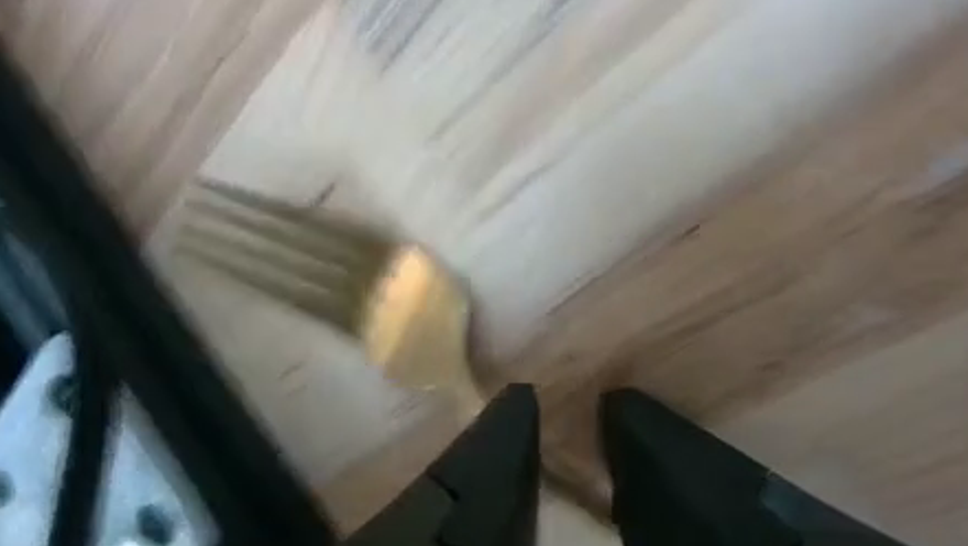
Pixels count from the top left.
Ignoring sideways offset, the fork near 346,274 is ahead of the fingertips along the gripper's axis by 0.01 metres.
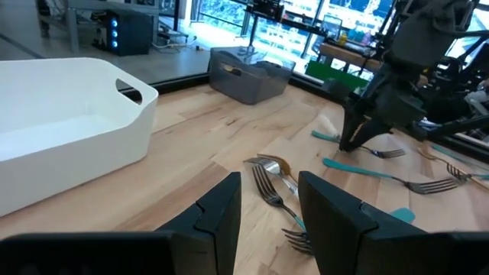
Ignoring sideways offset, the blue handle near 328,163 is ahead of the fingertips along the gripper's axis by 0.26 metres.
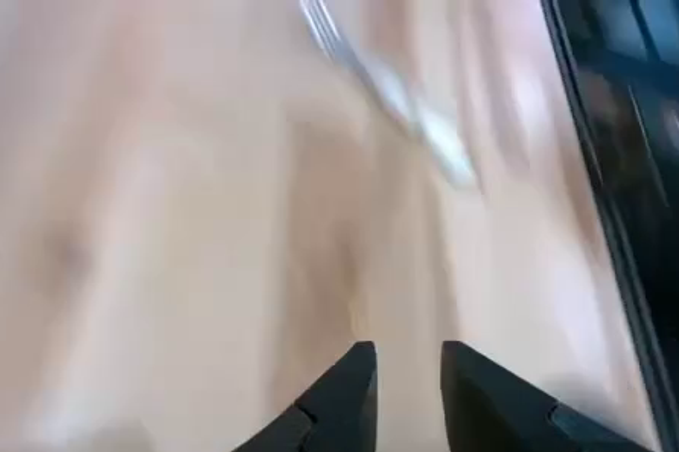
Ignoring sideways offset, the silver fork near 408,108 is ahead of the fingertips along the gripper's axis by 0.26 metres.
